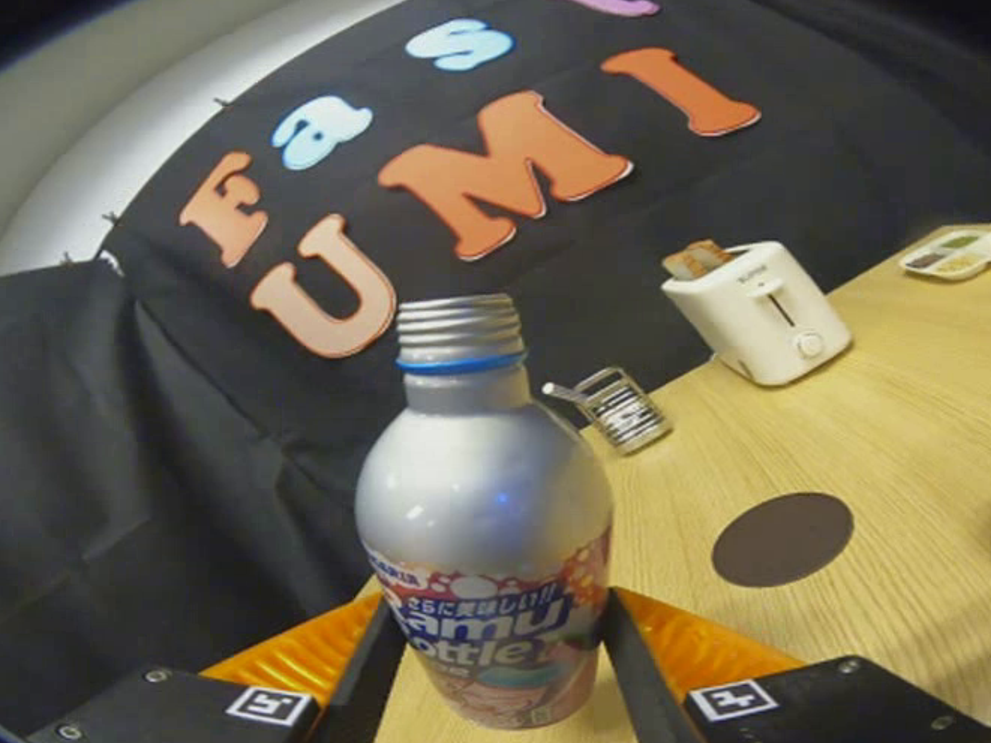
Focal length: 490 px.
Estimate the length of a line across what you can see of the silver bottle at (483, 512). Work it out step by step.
Physical span ≈ 6.2 cm
Edge pixels: (356, 512), (612, 512)
Span in the image = 612 - 356 = 256 px
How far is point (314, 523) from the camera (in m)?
1.198
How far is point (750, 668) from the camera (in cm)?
8.9
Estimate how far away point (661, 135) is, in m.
0.642
